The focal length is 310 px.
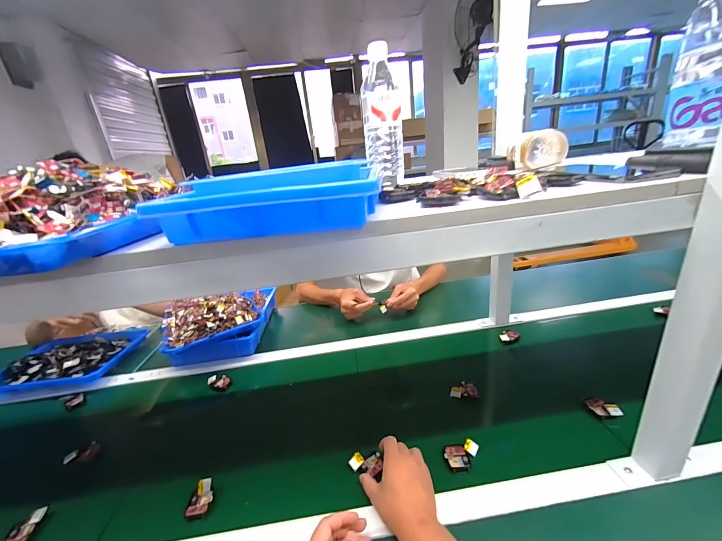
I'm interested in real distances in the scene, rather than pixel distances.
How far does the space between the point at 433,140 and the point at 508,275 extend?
209.3 cm

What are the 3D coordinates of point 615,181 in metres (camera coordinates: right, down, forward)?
(0.291, -0.102, 0.353)

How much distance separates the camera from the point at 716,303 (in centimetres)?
34.4

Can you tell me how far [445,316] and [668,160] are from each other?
0.773m

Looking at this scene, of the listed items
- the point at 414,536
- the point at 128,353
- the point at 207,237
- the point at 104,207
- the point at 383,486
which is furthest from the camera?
the point at 128,353

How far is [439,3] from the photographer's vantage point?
6.724 ft

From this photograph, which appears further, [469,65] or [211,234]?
[469,65]

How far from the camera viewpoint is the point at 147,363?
855mm

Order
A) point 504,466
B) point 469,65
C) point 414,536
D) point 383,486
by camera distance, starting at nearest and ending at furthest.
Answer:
point 414,536 < point 383,486 < point 504,466 < point 469,65

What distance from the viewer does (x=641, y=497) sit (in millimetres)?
403

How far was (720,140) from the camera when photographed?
0.311 m

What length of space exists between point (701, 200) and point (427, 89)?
8.334 ft

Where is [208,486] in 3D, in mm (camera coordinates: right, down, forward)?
(-241, 341, 486)

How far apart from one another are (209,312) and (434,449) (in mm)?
646

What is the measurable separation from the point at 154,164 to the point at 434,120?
6.636 ft

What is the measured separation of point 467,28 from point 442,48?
0.847 feet

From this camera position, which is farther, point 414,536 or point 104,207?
point 414,536

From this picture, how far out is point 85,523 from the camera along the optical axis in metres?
0.473

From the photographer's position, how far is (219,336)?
777mm

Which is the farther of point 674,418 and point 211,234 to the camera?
point 674,418

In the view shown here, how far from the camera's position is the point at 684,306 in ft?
1.203

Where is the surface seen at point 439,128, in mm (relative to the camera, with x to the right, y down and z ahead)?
(628, -1138, 2467)

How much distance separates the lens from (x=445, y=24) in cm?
207.6
